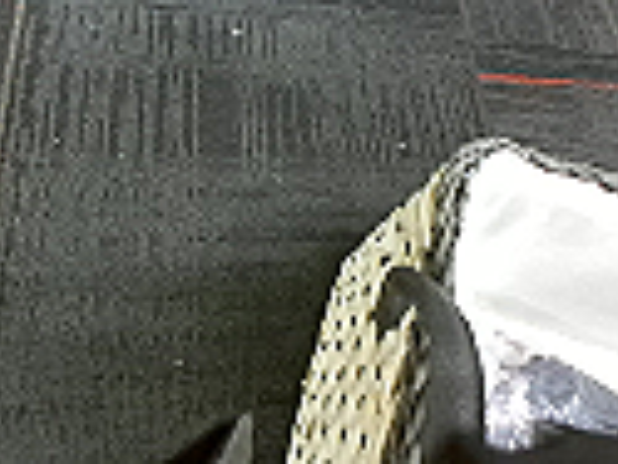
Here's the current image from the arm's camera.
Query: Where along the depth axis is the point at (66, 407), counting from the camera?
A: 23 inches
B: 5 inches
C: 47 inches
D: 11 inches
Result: D
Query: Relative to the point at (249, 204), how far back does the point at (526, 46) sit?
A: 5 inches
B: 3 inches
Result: A
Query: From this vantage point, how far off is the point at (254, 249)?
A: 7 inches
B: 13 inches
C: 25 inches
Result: B
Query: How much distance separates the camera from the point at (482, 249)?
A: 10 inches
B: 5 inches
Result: A
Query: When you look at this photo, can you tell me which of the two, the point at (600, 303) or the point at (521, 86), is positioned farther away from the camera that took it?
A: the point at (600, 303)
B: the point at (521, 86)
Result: B
